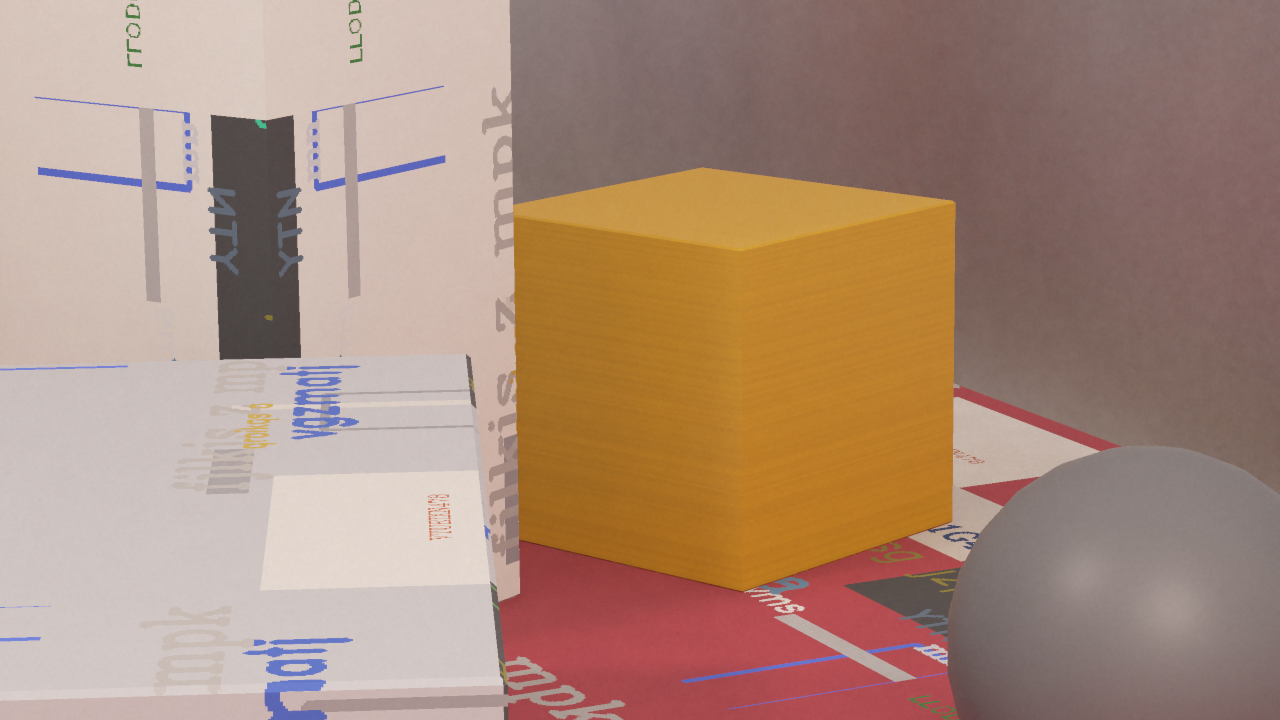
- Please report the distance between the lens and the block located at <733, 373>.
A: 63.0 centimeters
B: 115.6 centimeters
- A: 63.0 centimeters
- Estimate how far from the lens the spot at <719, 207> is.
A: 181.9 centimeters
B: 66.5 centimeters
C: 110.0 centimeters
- B: 66.5 centimeters
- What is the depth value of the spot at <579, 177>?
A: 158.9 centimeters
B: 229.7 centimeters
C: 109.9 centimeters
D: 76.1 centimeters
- C: 109.9 centimeters
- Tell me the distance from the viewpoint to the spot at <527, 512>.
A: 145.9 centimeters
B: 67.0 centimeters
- B: 67.0 centimeters
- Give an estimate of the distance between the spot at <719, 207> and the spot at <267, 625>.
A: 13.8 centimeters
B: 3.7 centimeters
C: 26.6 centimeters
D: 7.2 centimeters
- C: 26.6 centimeters
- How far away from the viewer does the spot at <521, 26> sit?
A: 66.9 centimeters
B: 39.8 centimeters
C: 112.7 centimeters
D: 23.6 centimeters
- C: 112.7 centimeters
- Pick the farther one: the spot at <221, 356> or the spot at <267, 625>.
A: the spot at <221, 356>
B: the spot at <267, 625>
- A: the spot at <221, 356>
